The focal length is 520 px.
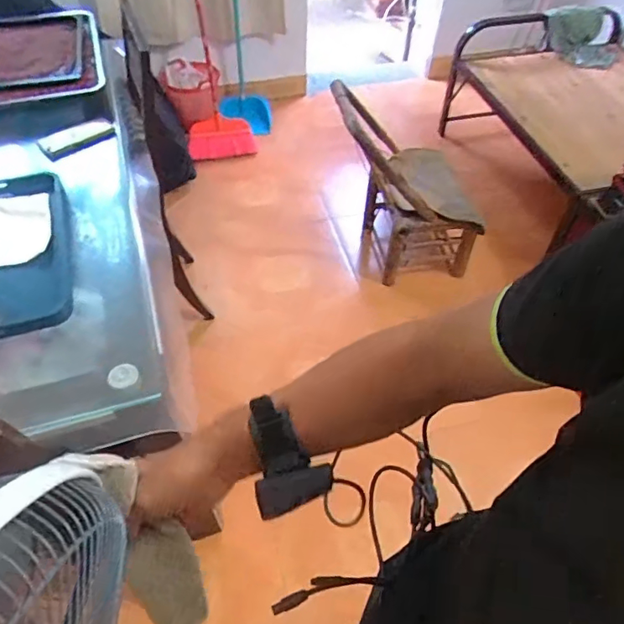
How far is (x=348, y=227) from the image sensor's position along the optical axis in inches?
85.83

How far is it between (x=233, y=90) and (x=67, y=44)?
4.569ft

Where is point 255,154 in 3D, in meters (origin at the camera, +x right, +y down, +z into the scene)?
(-0.269, -0.748, 2.456)

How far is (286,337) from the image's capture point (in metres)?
1.837

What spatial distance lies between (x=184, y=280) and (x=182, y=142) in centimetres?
80.4

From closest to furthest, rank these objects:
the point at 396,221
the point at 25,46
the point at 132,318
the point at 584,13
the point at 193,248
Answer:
the point at 132,318, the point at 25,46, the point at 396,221, the point at 193,248, the point at 584,13

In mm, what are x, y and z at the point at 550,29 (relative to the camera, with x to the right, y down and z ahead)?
(1114, -1318, 2411)

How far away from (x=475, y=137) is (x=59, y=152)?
6.495 ft

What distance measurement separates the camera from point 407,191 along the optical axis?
1594 mm

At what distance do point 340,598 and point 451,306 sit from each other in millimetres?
1234

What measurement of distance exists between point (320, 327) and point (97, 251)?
0.994 m

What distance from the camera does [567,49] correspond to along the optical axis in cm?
235.5

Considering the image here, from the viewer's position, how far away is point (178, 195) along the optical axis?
2071mm

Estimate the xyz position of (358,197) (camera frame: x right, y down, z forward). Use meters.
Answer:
(0.203, -0.498, 2.247)

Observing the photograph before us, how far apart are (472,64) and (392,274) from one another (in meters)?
1.061

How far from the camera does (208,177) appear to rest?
2219 mm

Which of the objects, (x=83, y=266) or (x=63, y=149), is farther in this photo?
(x=63, y=149)

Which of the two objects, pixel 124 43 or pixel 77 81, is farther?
pixel 124 43

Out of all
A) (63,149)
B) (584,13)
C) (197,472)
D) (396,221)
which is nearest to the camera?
(197,472)

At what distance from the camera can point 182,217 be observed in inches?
78.80

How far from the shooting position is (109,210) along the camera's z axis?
107.5 cm

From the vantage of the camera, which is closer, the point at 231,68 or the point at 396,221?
the point at 396,221

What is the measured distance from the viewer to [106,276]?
39.41 inches
